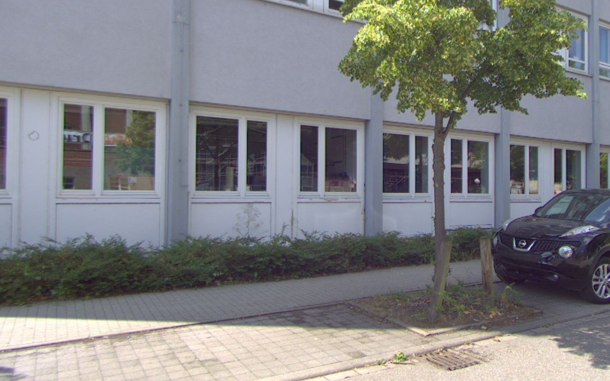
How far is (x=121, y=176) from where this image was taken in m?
9.45

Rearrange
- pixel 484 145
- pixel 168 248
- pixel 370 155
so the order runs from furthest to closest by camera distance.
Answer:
pixel 484 145
pixel 370 155
pixel 168 248

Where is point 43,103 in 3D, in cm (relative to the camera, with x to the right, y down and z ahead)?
(-447, -143, 869)

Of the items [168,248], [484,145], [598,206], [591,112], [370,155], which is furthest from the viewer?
[591,112]

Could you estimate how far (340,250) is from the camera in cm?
906

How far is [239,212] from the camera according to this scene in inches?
405

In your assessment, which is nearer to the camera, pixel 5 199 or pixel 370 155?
pixel 5 199

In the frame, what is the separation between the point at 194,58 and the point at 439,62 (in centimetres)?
575

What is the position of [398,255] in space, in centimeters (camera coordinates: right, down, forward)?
(190, 127, 963)

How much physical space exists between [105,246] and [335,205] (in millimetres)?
5410

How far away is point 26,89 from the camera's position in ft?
28.2

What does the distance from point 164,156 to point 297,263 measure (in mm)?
3354

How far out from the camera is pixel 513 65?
649cm

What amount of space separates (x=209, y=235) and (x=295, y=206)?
202 centimetres

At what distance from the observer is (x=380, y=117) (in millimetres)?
11860

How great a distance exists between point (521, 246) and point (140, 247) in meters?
6.64

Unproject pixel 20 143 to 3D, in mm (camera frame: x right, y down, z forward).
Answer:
(-4744, -770, 8552)

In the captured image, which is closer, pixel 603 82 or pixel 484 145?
pixel 484 145

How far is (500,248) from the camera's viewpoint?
699 cm

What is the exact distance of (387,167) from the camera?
67.9 ft

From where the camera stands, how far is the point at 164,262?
749 cm

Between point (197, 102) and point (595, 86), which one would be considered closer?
point (197, 102)

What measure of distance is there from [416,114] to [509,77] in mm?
1685
